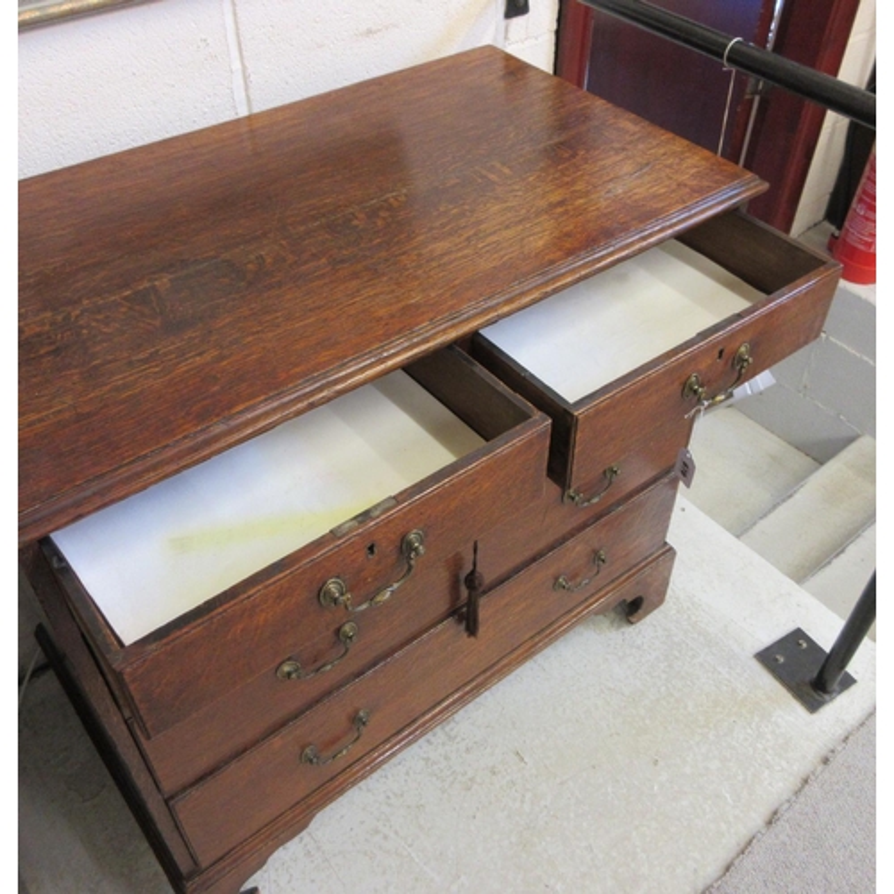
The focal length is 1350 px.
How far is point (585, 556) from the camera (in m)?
2.08
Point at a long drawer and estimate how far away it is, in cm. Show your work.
Location: (290, 700)
Opposite edges: (151, 764), (671, 496)
Size in the image = sqrt((671 - 151)^2 + (764 - 496)^2) = 585 px
True size: about 74.4 cm
Depth = focal length * true size / size in the image = 1350 * 74.4 / 585 = 171.7 cm
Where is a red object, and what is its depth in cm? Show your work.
Location: (859, 231)
Opposite edges: (853, 281), (873, 151)
Size in the image = sqrt((873 - 853)^2 + (281 - 151)^2) = 132 px
True size: about 29.2 cm
Depth = focal length * true size / size in the image = 1350 * 29.2 / 132 = 298.6 cm
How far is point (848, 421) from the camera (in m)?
3.11
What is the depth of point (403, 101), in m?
2.06
